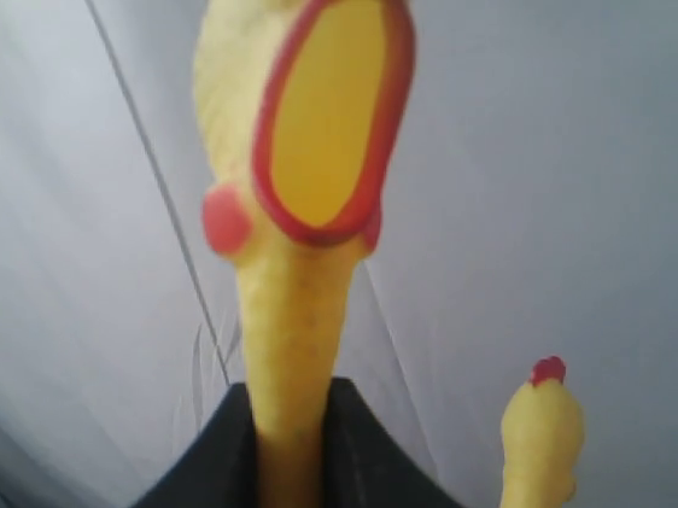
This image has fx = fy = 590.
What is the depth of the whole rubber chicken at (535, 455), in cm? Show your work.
Physical size ≈ 3.4 cm
Edges: (505, 454), (577, 458)
Size in the image = sqrt((577 - 505)^2 + (458 - 454)^2) = 72 px
Depth = focal length * physical size / size in the image = 590 * 3.4 / 72 = 27.9 cm
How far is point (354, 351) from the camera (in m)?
0.456
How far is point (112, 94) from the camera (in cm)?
42.0
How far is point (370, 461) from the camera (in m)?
0.084
